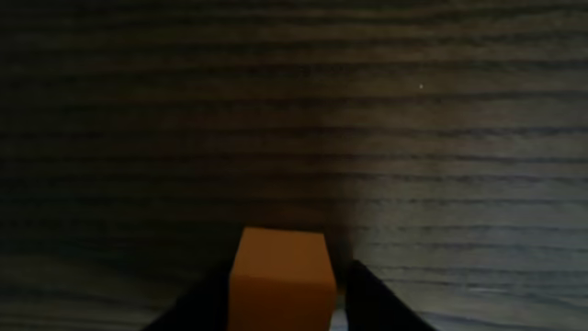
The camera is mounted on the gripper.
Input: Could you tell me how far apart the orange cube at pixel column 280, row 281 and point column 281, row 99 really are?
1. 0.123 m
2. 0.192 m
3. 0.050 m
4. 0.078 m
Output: 3.
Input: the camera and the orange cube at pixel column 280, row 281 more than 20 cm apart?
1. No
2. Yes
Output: 1.
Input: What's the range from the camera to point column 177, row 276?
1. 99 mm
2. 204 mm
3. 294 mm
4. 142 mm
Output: 1.
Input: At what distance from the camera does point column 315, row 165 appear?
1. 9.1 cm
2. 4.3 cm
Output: 1.
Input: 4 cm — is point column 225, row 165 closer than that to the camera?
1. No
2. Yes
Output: 1.
